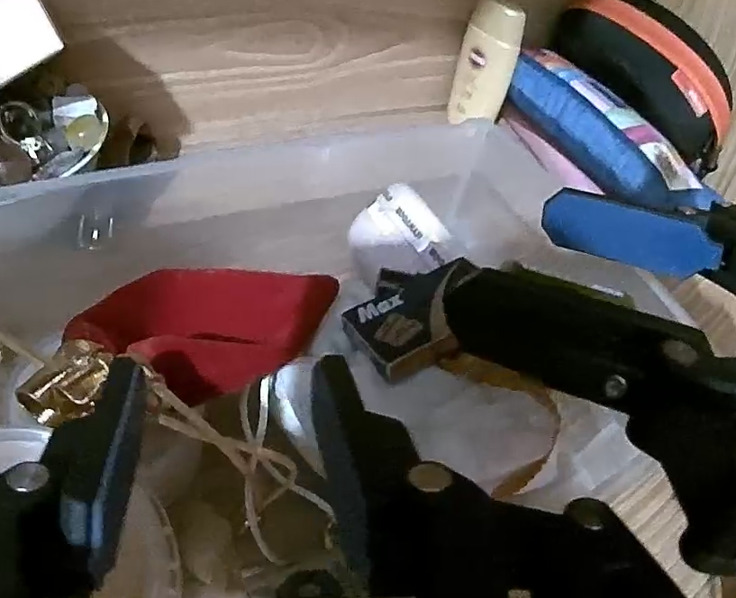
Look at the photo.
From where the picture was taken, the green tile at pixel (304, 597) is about 15.1 cm away.
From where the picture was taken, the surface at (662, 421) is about 8.5 cm away.
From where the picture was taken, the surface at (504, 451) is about 12.8 cm away.
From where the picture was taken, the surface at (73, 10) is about 22.3 cm away.
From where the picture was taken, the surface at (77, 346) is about 13.6 cm away.
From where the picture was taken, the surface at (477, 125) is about 24.0 cm away.
